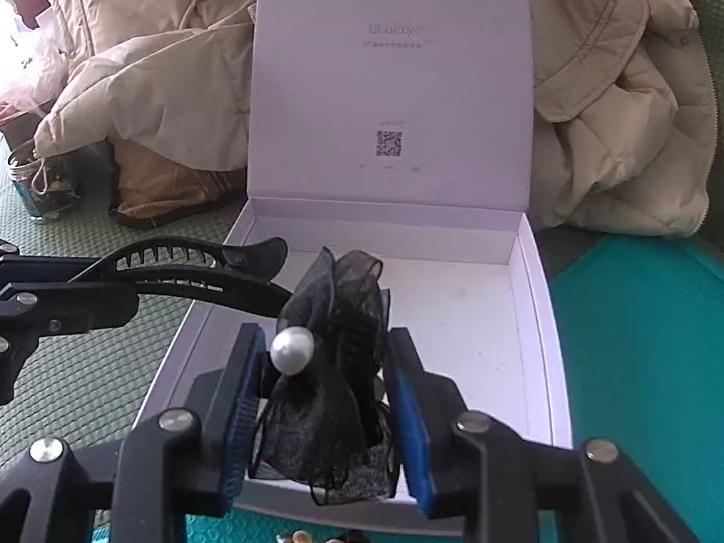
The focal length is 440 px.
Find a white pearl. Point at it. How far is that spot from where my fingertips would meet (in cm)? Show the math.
Where the fingertips would meet: pixel (324, 341), depth ≈ 12.9 cm
White pearl: pixel (290, 350), depth ≈ 9.3 cm
Forward = object depth − fingertip depth = 9.3 − 12.9 = -3.6 cm
Right of the fingertips ≈ -0.8 cm
Down from the fingertips ≈ -0.8 cm
Straight-line distance = √(forward² + right² + down²) = √((-3.6)² + (-0.8)² + (-0.8)²) = 3.8 cm
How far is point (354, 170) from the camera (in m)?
0.335
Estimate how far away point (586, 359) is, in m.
0.266
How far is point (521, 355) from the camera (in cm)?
27.4
